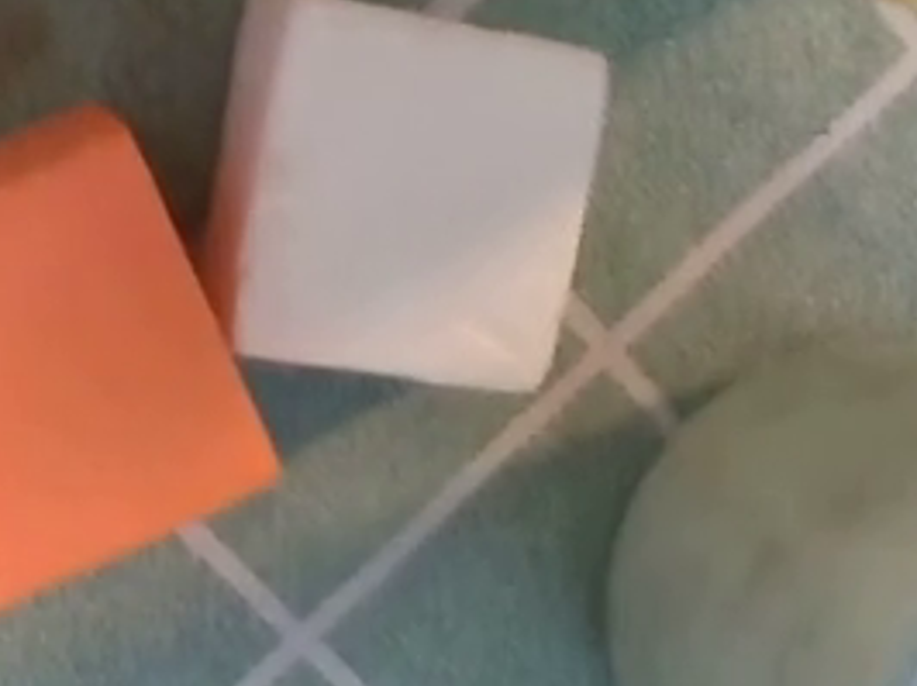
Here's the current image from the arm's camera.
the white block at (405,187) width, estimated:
0.035 m.
